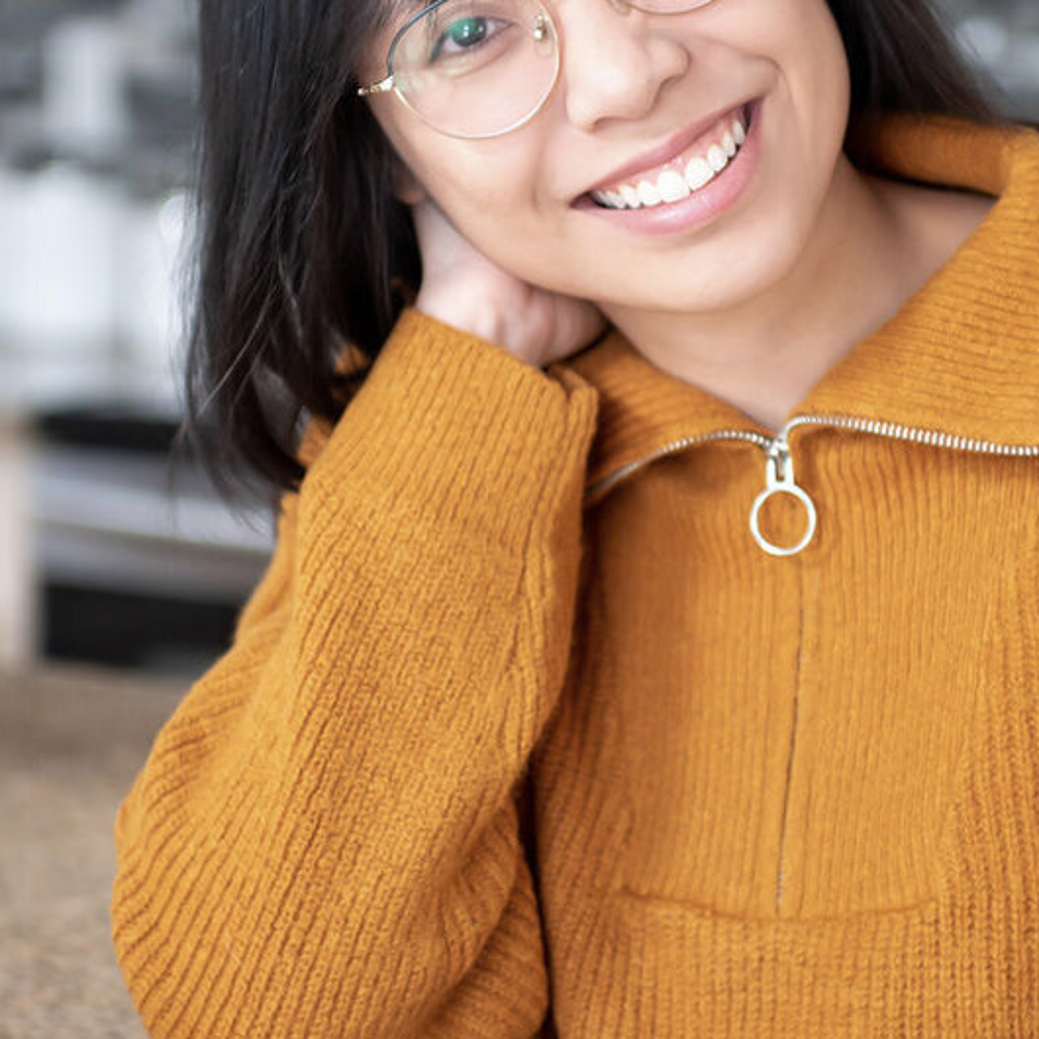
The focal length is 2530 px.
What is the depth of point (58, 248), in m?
3.650
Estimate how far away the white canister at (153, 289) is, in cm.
362.5
